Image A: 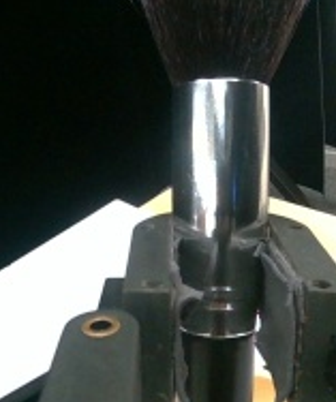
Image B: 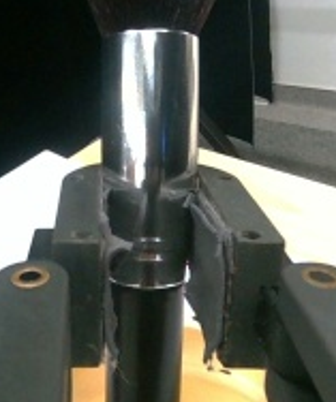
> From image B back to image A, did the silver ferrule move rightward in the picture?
Yes.
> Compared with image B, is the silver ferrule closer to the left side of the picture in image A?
No.
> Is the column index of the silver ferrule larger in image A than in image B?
Yes.
